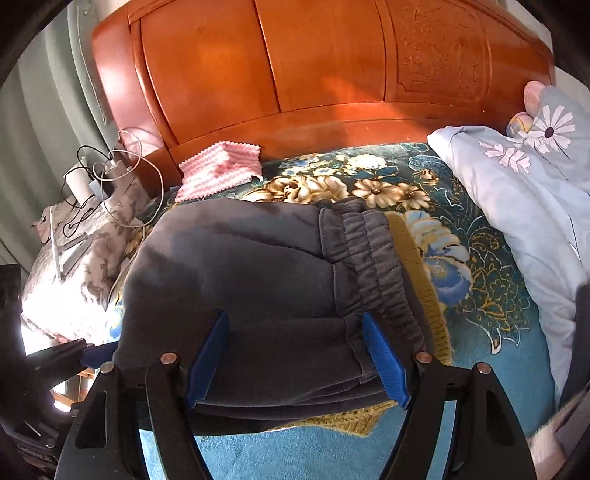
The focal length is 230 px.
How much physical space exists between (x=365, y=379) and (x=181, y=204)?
0.506 metres

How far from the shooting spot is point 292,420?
0.112 meters

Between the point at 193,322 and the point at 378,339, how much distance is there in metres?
0.089

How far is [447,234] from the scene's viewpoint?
0.314m

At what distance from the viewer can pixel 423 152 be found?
45.8cm

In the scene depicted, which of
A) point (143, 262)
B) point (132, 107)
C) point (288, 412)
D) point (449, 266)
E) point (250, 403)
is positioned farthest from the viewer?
point (132, 107)

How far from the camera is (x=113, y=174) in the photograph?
0.416 meters

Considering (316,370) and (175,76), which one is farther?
(175,76)

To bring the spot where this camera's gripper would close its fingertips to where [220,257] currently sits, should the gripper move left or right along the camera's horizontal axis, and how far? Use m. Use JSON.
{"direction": "left", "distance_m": 0.044}

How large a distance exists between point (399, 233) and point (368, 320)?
13.6cm

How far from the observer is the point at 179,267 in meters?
0.127

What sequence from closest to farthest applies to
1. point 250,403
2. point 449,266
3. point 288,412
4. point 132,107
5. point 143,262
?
point 250,403, point 288,412, point 143,262, point 449,266, point 132,107

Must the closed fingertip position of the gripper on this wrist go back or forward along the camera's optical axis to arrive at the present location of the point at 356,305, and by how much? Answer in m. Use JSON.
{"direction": "back", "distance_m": 0.023}

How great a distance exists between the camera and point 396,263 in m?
0.116

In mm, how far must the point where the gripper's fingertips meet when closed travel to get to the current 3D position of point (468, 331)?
252

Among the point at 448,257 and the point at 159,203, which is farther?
the point at 159,203

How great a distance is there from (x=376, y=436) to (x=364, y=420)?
9.1 centimetres

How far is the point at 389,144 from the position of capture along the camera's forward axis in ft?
1.655

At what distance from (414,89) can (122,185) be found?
0.792 m

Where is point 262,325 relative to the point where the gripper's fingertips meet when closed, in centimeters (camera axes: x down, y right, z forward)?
(-0.3, -1.5, -3.0)

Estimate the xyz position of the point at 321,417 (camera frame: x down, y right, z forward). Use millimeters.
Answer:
(122, 20, 135)

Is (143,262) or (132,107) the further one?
(132,107)

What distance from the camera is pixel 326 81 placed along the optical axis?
389 mm

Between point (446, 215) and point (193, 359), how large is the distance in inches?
16.66

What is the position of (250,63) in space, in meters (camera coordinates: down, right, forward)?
(-0.391, -0.089, 0.337)

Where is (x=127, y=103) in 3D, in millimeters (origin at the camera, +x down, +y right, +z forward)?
(-367, -407, 344)

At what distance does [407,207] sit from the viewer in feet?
1.188
